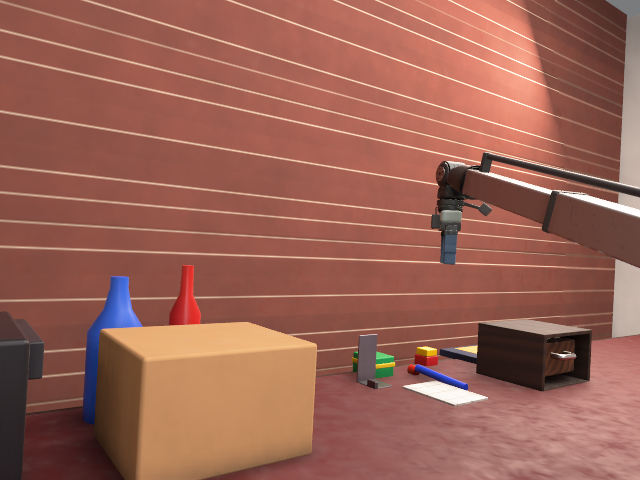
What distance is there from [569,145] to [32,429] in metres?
2.968

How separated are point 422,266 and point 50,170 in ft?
4.918

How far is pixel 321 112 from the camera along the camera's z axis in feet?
6.325

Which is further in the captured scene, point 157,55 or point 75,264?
point 157,55

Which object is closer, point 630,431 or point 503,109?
point 630,431

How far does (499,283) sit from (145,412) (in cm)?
223.8

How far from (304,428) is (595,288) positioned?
9.582 feet

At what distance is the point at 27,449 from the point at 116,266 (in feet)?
2.546

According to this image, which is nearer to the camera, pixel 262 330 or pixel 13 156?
pixel 262 330

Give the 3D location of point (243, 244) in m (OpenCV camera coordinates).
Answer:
(-0.260, 0.015, 1.749)

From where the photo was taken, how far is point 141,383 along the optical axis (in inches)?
26.28

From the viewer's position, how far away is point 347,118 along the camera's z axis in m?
2.001

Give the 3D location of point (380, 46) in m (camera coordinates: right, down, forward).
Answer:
(0.246, -0.787, 2.093)

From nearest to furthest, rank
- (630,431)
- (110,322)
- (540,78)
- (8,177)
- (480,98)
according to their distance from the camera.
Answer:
(110,322) → (630,431) → (8,177) → (480,98) → (540,78)

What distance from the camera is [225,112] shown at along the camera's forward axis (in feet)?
5.576

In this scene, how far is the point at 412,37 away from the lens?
86.58 inches

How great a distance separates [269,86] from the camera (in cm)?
179.5

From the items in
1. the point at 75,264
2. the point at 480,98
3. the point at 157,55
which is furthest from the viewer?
the point at 480,98

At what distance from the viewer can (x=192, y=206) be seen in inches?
64.57

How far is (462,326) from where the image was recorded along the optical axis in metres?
2.436

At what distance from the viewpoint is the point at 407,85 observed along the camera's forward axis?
2.188 m

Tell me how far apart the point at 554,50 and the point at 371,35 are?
136.1 centimetres

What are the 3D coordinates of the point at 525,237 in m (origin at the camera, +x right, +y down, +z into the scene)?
(1.087, -0.013, 2.723)
